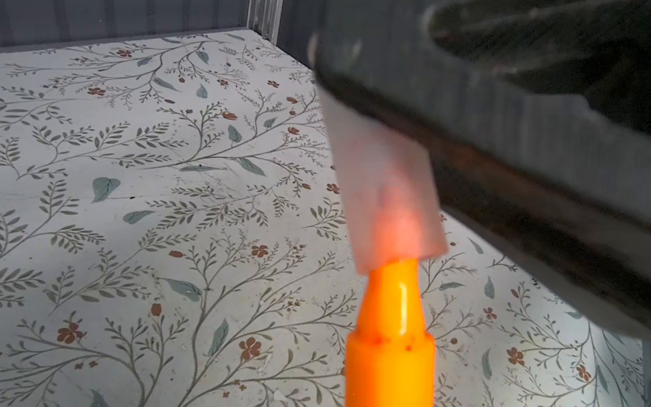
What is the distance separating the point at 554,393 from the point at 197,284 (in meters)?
0.32

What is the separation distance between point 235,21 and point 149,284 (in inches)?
21.73

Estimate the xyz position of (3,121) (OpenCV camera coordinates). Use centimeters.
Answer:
(-26.8, -6.1, 38.2)

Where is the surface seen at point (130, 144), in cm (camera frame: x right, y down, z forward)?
(-17.8, -4.8, 40.2)

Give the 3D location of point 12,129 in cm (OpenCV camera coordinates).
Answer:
(-25.8, -5.4, 37.6)

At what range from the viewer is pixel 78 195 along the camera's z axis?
1.116ft

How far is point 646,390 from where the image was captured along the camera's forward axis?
0.33 m

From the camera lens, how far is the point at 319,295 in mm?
322

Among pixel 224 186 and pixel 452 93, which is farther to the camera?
pixel 224 186

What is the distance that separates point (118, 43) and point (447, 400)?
533mm

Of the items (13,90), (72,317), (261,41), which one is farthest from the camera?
(261,41)

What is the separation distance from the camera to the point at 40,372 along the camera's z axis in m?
0.23

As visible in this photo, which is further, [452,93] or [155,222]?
[155,222]

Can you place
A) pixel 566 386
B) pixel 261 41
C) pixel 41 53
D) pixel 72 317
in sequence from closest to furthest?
pixel 72 317 < pixel 566 386 < pixel 41 53 < pixel 261 41

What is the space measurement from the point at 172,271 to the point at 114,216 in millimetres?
68

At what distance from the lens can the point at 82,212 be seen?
32.8 cm

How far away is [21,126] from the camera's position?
15.07 inches

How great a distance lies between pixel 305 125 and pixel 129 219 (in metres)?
0.25

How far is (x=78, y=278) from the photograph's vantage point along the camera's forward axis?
0.28 m

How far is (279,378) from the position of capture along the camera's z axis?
0.857 feet

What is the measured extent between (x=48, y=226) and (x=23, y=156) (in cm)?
7.9

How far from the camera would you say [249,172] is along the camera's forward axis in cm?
42.0

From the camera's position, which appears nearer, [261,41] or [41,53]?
[41,53]
